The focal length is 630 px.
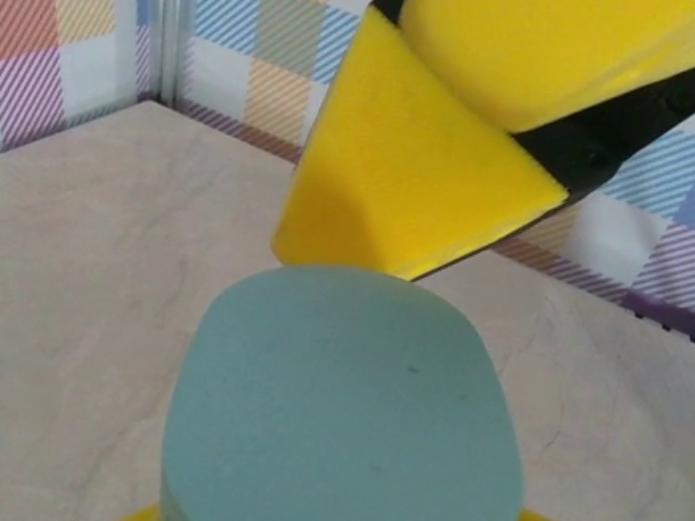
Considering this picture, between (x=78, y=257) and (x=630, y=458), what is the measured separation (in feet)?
1.56

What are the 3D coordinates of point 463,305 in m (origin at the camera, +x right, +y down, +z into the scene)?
(0.109, 0.043, 0.594)

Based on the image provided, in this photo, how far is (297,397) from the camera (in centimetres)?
7.0

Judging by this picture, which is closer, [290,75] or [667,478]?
[667,478]

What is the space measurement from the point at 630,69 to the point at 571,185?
80 millimetres

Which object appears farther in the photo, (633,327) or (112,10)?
(112,10)

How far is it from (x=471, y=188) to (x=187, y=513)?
82 mm

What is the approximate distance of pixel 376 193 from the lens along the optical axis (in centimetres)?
11.4

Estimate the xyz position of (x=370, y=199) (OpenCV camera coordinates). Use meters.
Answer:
(0.004, -0.011, 0.113)

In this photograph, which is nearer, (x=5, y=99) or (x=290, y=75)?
(x=5, y=99)

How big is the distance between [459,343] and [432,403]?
12 millimetres

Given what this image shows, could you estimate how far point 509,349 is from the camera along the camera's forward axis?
0.56m

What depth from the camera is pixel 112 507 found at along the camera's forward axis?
1.146 feet

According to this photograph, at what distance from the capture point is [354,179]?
0.11 meters

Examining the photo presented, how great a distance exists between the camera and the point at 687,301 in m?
0.70

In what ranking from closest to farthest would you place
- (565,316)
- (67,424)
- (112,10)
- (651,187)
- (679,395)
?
(67,424)
(679,395)
(565,316)
(651,187)
(112,10)

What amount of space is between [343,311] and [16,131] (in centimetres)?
70.8

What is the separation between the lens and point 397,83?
0.395 ft

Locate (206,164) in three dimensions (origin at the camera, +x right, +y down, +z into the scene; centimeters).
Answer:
(-15.8, -10.6, 70.6)

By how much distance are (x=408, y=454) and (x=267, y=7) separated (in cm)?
78.6

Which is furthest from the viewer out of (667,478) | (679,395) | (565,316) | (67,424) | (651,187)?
(651,187)

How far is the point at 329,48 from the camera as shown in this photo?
0.76 m

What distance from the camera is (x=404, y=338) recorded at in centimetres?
8.1
